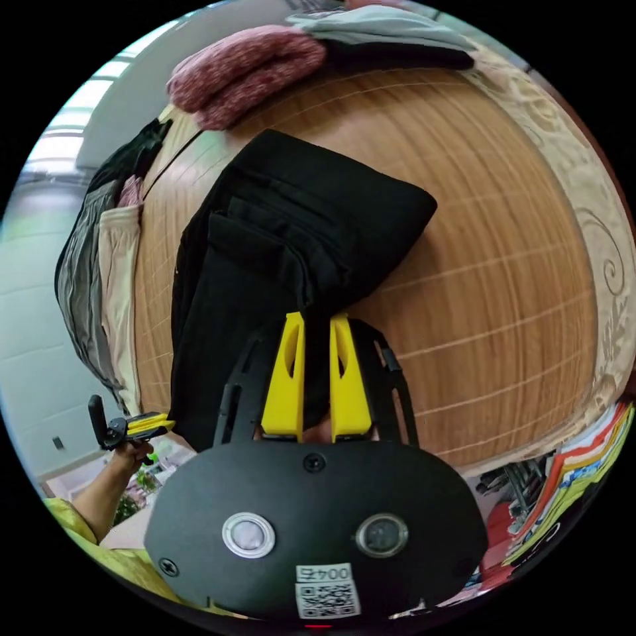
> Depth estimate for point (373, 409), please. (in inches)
Looks like 2.5 inches.
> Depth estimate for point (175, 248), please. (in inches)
Looks like 9.6 inches.
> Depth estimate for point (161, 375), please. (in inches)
Looks like 12.0 inches.
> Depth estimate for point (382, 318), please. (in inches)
Looks like 6.1 inches.
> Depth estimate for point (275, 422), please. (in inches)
Looks like 2.4 inches.
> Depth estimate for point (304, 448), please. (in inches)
Looks like 1.9 inches.
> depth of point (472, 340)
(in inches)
It's 5.0 inches away.
